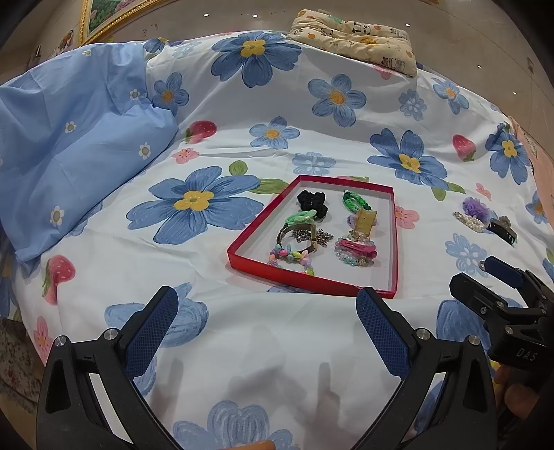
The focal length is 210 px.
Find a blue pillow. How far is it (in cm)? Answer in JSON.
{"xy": [100, 147], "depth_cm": 40.9}
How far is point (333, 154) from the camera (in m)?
0.545
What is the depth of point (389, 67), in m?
0.465
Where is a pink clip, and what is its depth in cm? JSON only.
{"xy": [360, 250], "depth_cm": 26.5}
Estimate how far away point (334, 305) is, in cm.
17.9
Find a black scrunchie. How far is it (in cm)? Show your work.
Pixel: (308, 200)
Endpoints: (298, 202), (326, 206)
Apparent size = √((326 − 298)² + (206 − 202)²) = 28 px
True size ≈ 5.1 cm
Distance from the camera = focal length × true size / apparent size = 210 × 5.1 / 28 = 38.2 cm
